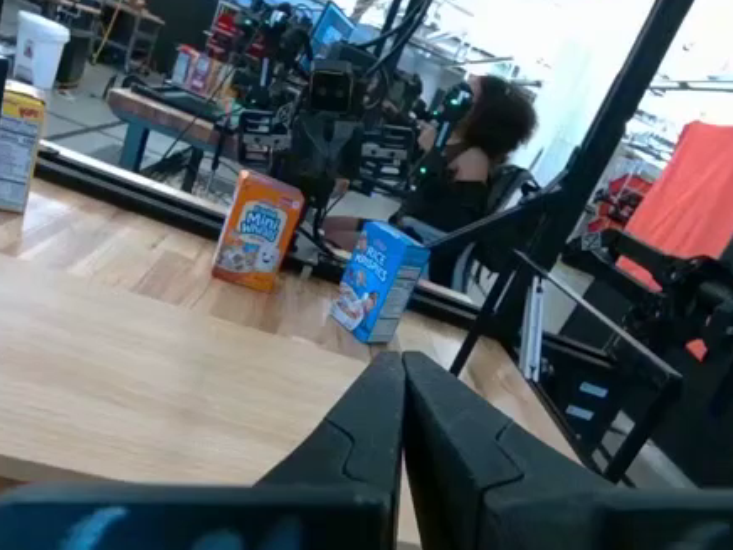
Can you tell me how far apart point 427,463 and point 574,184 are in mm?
740

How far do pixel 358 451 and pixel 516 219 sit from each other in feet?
2.454

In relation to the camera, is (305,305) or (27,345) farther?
(305,305)

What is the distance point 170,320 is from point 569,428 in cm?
46.2

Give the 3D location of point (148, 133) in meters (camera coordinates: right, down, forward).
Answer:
(-0.714, -0.462, 1.771)

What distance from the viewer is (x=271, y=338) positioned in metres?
0.444

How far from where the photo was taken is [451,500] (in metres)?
0.071

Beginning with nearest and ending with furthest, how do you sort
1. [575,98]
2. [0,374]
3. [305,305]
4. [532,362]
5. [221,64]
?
1. [0,374]
2. [305,305]
3. [532,362]
4. [221,64]
5. [575,98]

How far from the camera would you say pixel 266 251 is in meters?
0.629

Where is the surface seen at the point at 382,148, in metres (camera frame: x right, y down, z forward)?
(0.017, -0.138, 0.599)

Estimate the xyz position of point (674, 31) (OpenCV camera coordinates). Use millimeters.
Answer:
(390, -308, 695)

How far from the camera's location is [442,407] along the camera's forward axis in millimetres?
79

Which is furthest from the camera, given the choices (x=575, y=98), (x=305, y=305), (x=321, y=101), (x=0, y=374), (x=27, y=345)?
(x=575, y=98)

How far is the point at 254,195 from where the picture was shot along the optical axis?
0.605 meters

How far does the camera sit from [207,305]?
559mm

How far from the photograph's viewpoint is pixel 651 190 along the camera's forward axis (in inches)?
142.56

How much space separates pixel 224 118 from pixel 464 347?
1.469 meters

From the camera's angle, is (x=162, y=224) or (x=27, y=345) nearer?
(x=27, y=345)

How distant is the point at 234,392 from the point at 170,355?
0.171ft

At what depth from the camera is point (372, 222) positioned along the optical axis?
631mm

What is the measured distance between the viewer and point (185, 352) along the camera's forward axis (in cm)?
37.5

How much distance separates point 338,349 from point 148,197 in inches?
14.74
